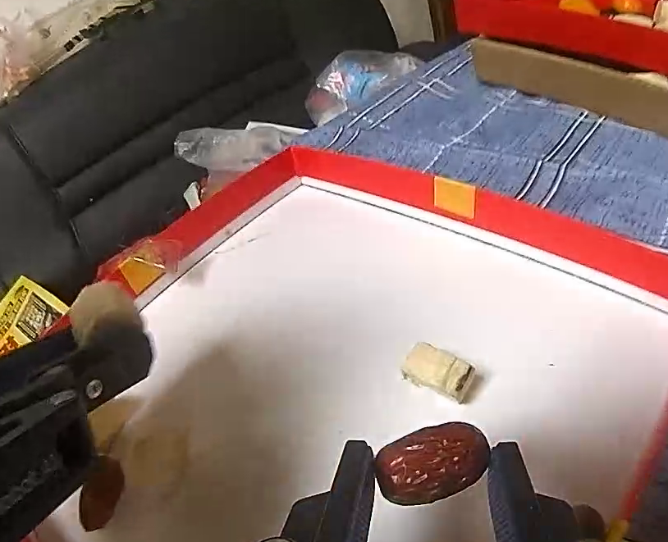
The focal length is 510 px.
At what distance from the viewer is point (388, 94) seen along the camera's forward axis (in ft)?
1.350

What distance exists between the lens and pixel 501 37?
0.393 metres

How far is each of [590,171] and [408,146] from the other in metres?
0.127

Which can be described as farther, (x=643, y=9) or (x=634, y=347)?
(x=643, y=9)

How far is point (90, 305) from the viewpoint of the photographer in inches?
6.56

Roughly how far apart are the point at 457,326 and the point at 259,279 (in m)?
0.111

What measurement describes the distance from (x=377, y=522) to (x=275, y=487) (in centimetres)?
4.2

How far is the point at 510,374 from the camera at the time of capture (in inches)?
7.21

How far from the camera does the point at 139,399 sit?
0.226 meters

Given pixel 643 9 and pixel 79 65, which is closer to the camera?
pixel 643 9

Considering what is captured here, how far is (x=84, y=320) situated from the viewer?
0.534 feet

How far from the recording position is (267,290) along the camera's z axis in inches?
10.22

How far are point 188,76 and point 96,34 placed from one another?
0.296 meters

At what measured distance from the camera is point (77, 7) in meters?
1.009

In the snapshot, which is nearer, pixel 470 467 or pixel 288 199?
pixel 470 467

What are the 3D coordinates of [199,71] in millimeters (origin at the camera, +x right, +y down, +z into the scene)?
(-306, -438, 1025)

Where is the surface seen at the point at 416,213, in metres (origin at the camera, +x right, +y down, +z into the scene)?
(0.044, -0.032, 0.271)

